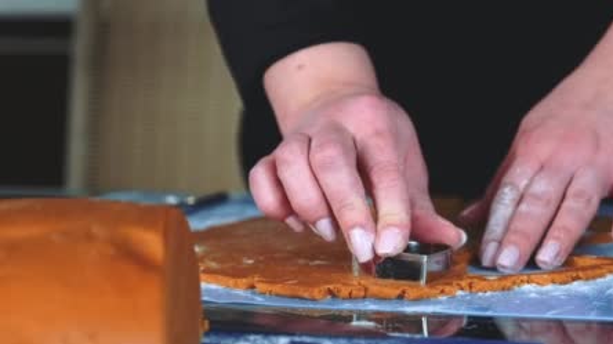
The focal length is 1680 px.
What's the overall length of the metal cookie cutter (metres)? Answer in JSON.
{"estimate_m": 0.060}
